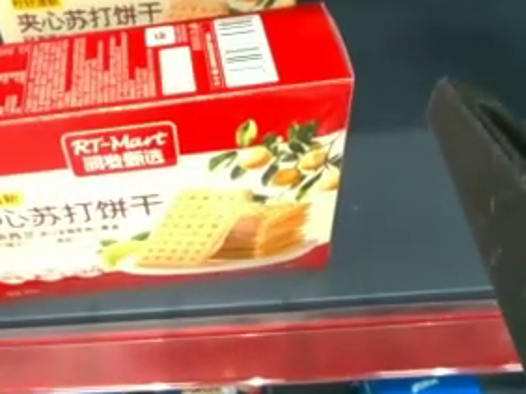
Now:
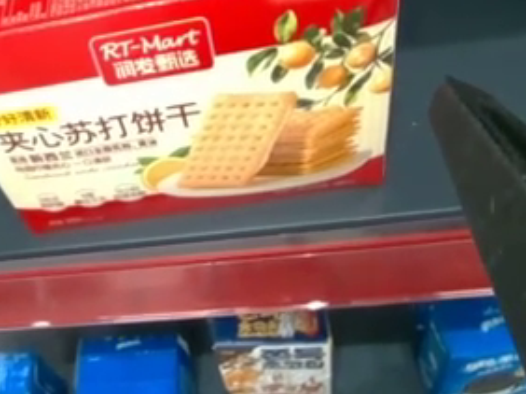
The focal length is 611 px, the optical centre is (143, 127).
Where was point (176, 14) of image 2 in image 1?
[145, 117]
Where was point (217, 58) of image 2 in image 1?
[181, 157]
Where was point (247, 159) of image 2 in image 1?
[202, 244]
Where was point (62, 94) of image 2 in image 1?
[31, 182]
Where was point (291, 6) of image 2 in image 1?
[252, 116]
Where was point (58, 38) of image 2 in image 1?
[32, 132]
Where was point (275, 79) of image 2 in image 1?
[233, 177]
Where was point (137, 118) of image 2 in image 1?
[101, 206]
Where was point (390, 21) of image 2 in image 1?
[340, 132]
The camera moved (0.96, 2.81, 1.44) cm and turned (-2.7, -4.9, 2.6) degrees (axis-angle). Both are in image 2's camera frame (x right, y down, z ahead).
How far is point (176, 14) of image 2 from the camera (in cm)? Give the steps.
Same point in image 1: (145, 117)
Lens distortion: small
Corrected for the turn = (145, 117) rotated by (2.7, 4.9, -2.6) degrees = (196, 87)
Shift in y = 87 - 14 = 73 px
Pixels from centre = 87 - 127 = -40 px
Depth = (focal length * move down - pixels from centre * move ahead) / shift = (611 * 2.81 - (-40) * 1.44) / 73 = (1716.91 - (-57.6)) / 73 = 1774.51 / 73 = 24.3 cm
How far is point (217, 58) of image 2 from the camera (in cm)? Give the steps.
Same point in image 1: (181, 157)
Lens distortion: small
Corrected for the turn = (181, 157) rotated by (2.7, 4.9, -2.6) degrees = (234, 125)
Shift in y = 125 - 58 = 67 px
Pixels from centre = 125 - 127 = -2 px
Depth = (focal length * move down - pixels from centre * move ahead) / shift = (611 * 2.81 - (-2) * 1.44) / 67 = (1716.91 - (-2.88)) / 67 = 1719.79 / 67 = 25.7 cm
